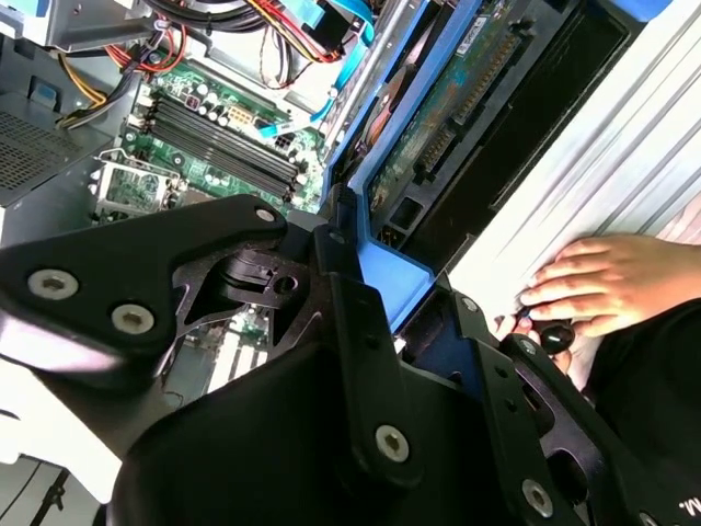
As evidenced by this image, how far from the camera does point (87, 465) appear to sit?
65 mm

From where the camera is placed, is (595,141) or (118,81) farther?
(595,141)

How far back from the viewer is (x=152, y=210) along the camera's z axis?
0.409 m

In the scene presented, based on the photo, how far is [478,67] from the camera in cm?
11.8

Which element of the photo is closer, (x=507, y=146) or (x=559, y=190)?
(x=507, y=146)

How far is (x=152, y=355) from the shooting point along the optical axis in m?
0.065

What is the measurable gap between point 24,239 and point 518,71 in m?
0.338

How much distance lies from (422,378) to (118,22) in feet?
1.006

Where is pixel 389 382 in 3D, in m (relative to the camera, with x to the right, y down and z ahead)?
(0.007, 0.021, 0.076)

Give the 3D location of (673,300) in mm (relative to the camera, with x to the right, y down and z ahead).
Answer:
(321, 40, 425)

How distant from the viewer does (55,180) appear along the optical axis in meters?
0.310

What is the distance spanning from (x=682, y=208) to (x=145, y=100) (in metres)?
0.527

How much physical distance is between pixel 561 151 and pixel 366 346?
0.406 metres

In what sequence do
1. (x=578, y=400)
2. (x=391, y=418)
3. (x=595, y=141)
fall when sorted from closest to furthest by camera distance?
1. (x=391, y=418)
2. (x=578, y=400)
3. (x=595, y=141)

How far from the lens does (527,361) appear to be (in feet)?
0.376

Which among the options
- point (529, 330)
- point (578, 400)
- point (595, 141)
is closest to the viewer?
point (578, 400)

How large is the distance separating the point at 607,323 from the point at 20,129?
56.4 cm

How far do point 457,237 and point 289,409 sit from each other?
8.2cm

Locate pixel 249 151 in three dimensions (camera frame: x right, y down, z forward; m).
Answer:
(-0.089, -0.097, 0.384)

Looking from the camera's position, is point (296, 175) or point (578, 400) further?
point (296, 175)

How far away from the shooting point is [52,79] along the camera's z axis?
36.3 cm

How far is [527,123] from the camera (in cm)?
11.7

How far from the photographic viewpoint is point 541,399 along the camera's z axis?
10.8 centimetres
